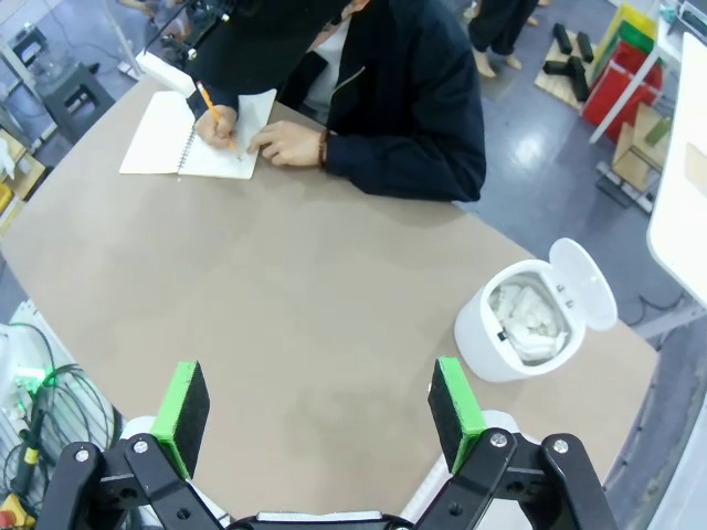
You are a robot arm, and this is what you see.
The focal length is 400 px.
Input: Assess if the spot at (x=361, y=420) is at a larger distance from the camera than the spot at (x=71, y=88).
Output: nope
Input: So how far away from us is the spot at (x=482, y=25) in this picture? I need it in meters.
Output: 1.62
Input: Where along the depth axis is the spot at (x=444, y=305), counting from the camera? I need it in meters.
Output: 0.59
